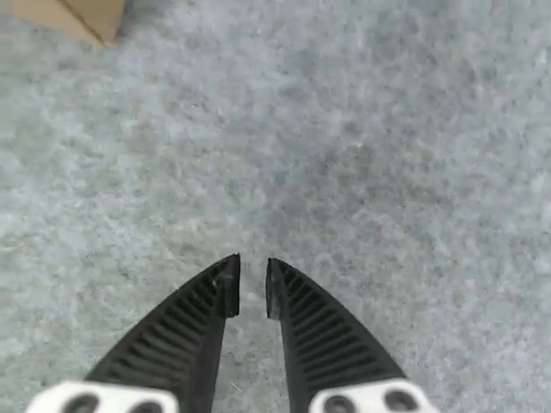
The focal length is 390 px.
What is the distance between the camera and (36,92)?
141 millimetres

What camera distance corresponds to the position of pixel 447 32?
15.3 cm

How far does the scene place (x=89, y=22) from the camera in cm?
12.7

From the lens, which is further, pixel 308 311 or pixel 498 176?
pixel 498 176

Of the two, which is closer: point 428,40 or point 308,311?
point 308,311

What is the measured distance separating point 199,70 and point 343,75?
55 mm

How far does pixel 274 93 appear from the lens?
14.9 centimetres

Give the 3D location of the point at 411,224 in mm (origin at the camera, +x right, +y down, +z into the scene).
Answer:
(54, 7, 162)

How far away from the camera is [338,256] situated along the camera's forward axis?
0.524ft

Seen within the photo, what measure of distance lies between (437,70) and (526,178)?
2.39 inches

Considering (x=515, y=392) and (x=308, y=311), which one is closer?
(x=308, y=311)

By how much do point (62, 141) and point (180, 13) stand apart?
0.064 meters

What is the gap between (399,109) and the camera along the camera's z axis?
0.508 feet

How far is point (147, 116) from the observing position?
0.477 ft

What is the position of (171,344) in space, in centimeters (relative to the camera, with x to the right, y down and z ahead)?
(-2.6, 3.2, 9.1)

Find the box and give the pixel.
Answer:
(73, 17)

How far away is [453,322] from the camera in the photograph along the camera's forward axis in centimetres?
17.1

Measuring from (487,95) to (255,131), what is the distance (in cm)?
9.6
